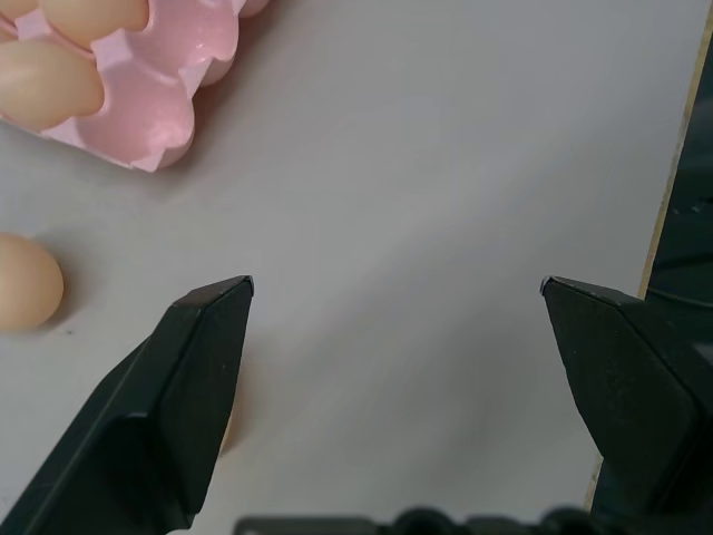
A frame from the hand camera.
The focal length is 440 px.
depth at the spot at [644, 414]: 6.9 centimetres
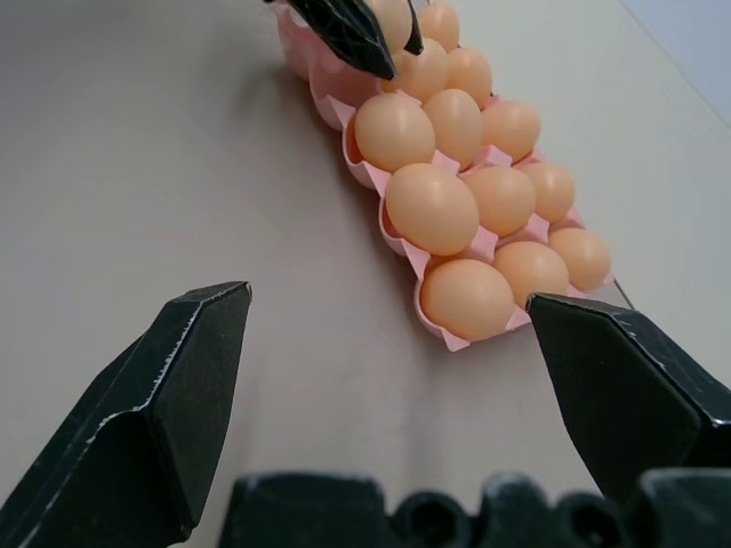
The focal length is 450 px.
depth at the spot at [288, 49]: 25.7 centimetres
